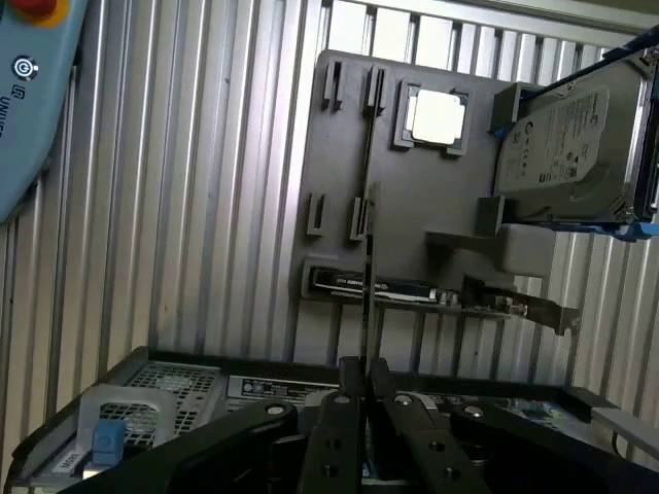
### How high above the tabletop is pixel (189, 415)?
Approx. 9.0 cm

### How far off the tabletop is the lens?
Approx. 35.9 cm

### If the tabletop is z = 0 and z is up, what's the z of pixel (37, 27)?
Approx. 4.4 cm

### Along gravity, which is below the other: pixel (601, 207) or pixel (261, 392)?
Pixel (261, 392)

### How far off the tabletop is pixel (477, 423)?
Approx. 27.0 cm

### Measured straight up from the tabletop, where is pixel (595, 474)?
Approx. 29.3 cm

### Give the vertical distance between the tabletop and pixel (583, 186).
Approx. 12.1 cm

